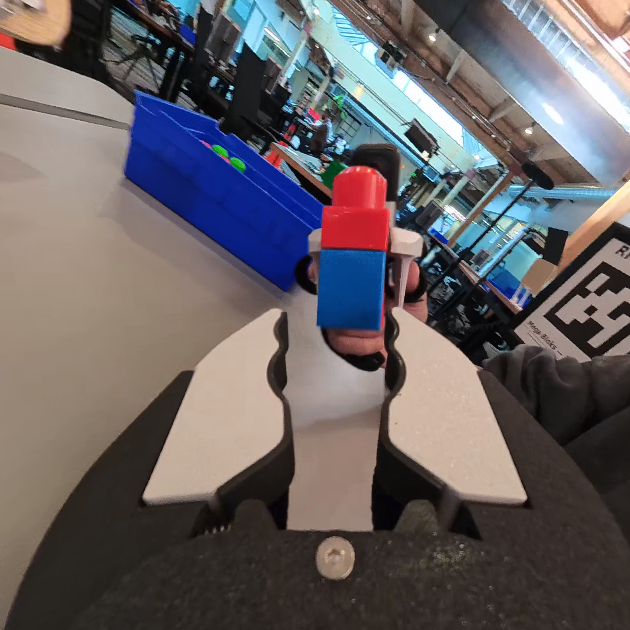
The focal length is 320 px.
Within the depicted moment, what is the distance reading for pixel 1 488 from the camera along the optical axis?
6.04 inches

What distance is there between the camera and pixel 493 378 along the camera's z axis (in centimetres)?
8.5

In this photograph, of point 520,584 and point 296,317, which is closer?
point 520,584

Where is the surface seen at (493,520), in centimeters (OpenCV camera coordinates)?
(3.2, 3.7, 5.3)

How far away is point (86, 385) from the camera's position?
0.213m

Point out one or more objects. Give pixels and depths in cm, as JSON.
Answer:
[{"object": "blue block", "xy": [350, 290], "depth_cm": 15.1}, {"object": "red top block", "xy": [357, 224], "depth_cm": 14.7}, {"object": "blue bin", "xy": [206, 185], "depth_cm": 44.2}, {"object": "tabletop", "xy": [61, 284], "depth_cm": 26.5}]

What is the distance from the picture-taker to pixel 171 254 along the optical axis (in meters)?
0.387

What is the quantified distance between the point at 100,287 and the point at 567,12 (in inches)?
167.29

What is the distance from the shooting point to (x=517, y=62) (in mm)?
3336

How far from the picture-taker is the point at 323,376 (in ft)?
1.224

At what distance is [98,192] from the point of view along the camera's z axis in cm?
40.0

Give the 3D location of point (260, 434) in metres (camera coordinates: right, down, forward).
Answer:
(-0.012, 0.028, 0.073)

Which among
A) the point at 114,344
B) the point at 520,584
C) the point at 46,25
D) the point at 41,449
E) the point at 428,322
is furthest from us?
the point at 428,322

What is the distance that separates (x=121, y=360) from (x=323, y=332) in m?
0.155

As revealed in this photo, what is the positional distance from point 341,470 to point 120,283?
0.841 ft

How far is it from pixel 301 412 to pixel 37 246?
25.7 centimetres

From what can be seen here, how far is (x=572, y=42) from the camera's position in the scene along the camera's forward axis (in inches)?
108.90

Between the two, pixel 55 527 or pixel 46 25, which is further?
pixel 46 25
